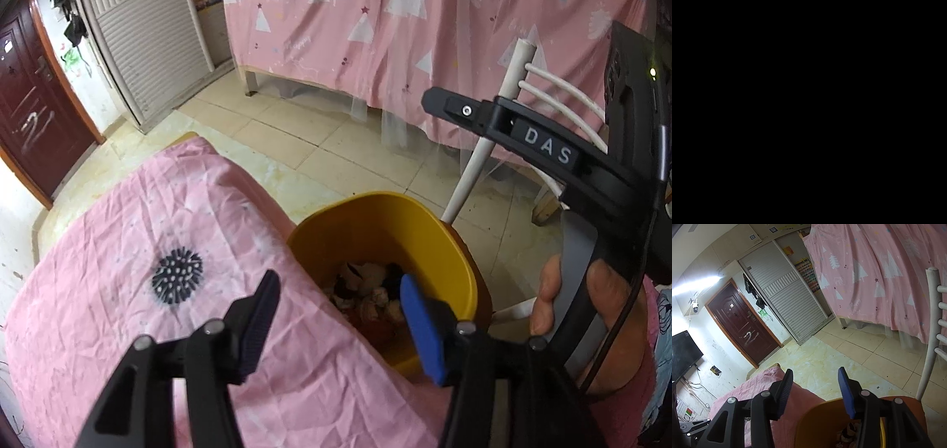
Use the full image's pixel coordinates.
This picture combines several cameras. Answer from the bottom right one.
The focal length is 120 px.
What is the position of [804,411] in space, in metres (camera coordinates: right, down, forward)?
(-0.018, 0.211, 0.281)

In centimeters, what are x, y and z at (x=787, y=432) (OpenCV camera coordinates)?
(-5.3, 21.0, 18.9)

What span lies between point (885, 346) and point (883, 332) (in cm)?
21.4

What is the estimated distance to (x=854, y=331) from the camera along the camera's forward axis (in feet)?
5.23

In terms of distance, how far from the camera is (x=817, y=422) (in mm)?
279

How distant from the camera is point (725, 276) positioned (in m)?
1.68

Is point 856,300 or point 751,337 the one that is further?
point 751,337

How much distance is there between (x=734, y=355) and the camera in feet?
7.67

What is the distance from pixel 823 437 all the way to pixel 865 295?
44.94 inches

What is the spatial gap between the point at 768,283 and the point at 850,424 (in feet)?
6.81

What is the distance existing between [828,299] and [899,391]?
4.588 feet

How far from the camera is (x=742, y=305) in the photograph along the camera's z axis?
223.1 centimetres

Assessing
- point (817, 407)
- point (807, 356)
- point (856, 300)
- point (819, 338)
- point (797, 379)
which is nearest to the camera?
point (817, 407)

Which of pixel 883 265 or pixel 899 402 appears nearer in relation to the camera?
pixel 899 402

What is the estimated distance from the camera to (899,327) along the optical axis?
2.482ft

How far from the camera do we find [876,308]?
37.24 inches

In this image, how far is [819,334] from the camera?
2.13 m
